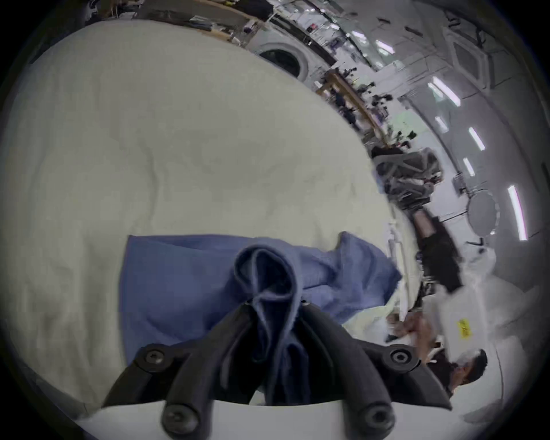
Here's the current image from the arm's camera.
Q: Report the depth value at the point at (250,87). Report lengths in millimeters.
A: approx. 326 mm
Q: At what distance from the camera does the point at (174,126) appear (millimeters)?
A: approx. 170 mm
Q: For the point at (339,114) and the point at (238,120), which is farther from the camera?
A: the point at (339,114)
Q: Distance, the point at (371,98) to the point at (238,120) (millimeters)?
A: approx. 4654 mm
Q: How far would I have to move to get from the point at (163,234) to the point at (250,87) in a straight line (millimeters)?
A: approx. 408 mm
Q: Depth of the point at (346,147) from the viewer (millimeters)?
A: approx. 614 mm
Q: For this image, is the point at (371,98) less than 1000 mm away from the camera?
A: nope
